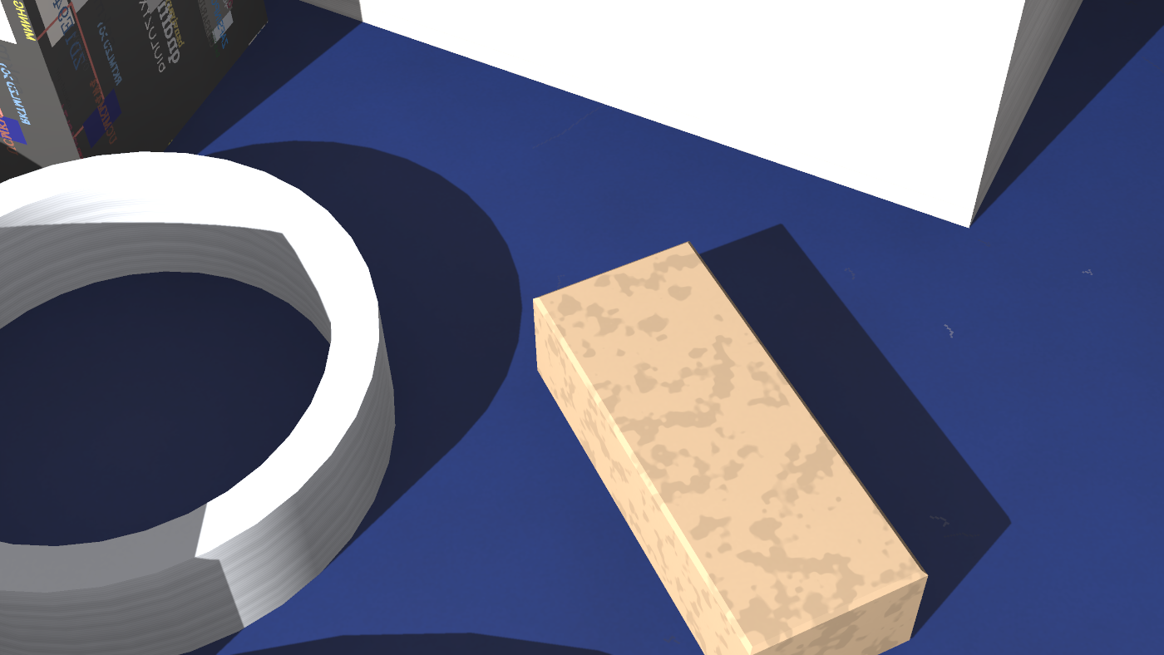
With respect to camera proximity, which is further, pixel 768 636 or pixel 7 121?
pixel 7 121

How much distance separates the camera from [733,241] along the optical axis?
0.306 meters

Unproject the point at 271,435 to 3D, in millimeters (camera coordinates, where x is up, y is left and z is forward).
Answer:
(-19, 54, 279)

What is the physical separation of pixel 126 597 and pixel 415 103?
0.439 ft

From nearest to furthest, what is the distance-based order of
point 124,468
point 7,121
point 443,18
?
point 124,468 < point 7,121 < point 443,18

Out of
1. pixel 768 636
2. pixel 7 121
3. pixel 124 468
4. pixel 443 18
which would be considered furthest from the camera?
pixel 443 18

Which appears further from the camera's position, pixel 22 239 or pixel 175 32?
pixel 175 32

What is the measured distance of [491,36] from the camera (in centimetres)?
33.3

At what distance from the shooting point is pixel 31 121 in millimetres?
294

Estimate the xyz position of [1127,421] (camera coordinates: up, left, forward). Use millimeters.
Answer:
(-16, -95, 277)

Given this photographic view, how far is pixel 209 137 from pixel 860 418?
0.145 m

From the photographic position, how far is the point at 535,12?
1.056ft

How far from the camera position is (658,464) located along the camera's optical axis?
0.247 meters

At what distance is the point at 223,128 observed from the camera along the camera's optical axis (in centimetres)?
32.9

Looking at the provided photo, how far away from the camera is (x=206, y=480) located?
10.74 inches

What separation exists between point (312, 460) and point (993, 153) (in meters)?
0.141

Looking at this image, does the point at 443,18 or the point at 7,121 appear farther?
the point at 443,18

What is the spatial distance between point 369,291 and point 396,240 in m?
0.041

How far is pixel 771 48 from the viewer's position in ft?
0.980

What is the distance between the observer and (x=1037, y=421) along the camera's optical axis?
278mm

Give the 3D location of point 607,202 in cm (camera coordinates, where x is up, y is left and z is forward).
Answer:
(2.5, -0.5, 31.3)

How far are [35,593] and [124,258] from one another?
8.5 centimetres

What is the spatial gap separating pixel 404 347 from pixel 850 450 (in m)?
0.082
